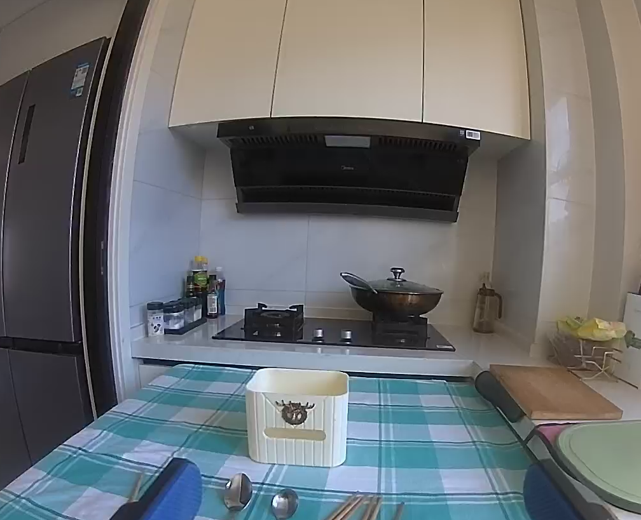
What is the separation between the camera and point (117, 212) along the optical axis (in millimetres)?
1045

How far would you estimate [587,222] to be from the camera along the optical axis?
3.427 feet

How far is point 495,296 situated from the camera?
4.603ft

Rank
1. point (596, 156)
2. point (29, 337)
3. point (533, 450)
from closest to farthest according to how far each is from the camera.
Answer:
point (533, 450) → point (596, 156) → point (29, 337)

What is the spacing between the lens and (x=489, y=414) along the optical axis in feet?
2.50

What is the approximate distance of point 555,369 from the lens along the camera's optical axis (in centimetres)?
84.4

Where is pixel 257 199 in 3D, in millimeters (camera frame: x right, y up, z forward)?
(-255, 248, 1556)

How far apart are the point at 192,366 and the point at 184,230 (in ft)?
2.13

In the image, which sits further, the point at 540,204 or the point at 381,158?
the point at 381,158

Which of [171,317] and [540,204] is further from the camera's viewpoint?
[171,317]

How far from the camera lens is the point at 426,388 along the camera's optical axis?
934mm

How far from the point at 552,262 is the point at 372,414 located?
0.75 meters

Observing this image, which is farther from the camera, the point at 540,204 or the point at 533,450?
the point at 540,204

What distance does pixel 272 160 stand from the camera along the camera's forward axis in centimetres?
145.0

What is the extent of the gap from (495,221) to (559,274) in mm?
537

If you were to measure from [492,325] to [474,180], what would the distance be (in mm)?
629

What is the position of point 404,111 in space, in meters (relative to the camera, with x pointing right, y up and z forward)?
(0.261, 0.507, 1.221)

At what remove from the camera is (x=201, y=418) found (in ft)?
2.38

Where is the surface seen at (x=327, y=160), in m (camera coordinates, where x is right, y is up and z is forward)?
(0.022, 0.375, 1.439)

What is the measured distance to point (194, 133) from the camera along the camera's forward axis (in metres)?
1.41

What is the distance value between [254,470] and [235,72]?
4.166ft

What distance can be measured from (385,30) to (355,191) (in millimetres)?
642

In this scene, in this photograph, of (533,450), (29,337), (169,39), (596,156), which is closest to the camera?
(533,450)
